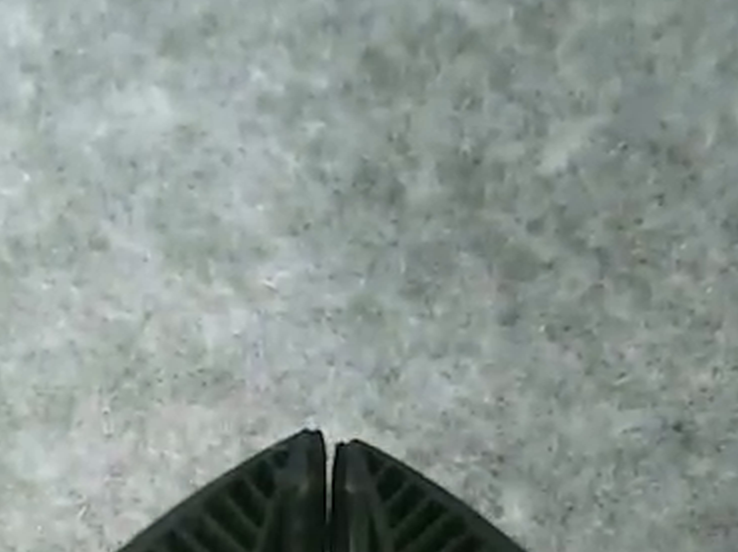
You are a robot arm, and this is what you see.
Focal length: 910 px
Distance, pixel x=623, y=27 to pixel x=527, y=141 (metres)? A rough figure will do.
Approx. 0.02 metres

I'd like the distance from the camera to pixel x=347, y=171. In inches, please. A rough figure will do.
Approx. 6 inches

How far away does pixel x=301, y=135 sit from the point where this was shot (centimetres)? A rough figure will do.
Approx. 14 centimetres

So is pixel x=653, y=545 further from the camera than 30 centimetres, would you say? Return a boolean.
False

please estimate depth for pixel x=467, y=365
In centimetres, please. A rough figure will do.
Approx. 15 centimetres

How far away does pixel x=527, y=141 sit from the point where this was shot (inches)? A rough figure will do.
Approx. 6 inches

